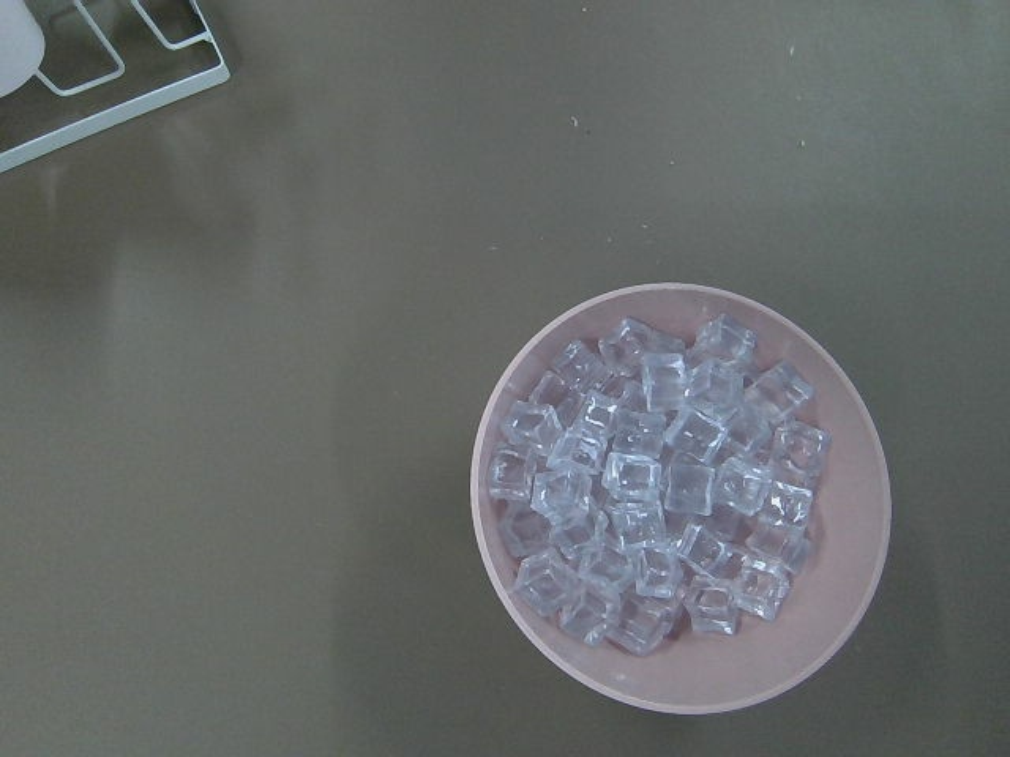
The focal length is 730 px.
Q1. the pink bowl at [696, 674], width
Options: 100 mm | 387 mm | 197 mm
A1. 197 mm

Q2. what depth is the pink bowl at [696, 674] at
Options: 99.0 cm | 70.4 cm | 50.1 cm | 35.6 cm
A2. 35.6 cm

